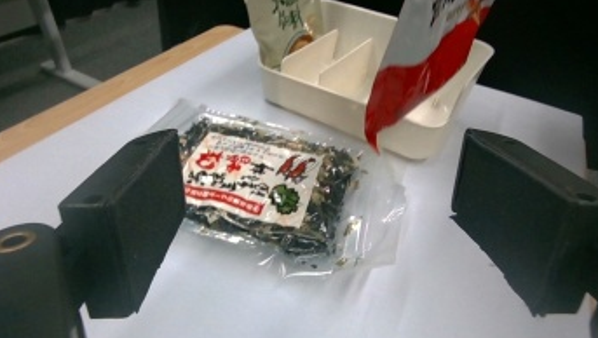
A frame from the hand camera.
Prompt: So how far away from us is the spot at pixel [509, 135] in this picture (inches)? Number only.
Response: 17.9

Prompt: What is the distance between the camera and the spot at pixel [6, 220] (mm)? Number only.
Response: 304

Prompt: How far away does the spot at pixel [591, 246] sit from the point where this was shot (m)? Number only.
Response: 0.073

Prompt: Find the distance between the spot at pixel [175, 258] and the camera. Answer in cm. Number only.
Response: 29.0

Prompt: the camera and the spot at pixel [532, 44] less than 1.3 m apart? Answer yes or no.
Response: yes

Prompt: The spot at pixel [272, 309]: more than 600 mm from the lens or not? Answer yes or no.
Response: no

